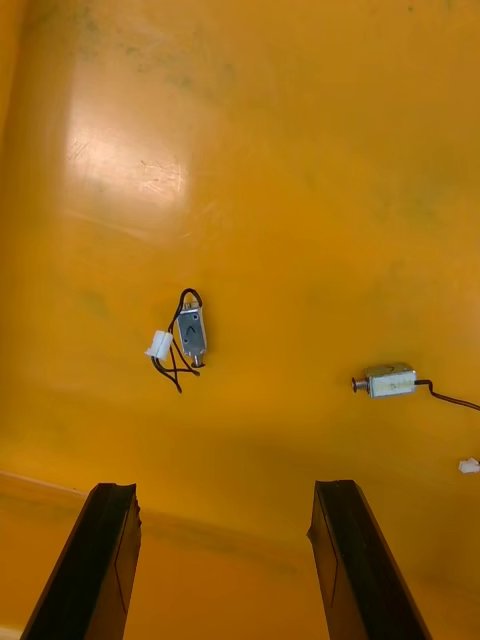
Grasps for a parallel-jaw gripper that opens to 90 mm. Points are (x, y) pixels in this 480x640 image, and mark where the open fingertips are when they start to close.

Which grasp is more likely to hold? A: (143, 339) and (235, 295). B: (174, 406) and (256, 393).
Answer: A

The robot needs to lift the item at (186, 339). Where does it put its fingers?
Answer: [[159, 343], [231, 326]]

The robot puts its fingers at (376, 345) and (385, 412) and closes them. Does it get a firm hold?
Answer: Yes

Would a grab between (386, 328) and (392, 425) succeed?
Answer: Yes

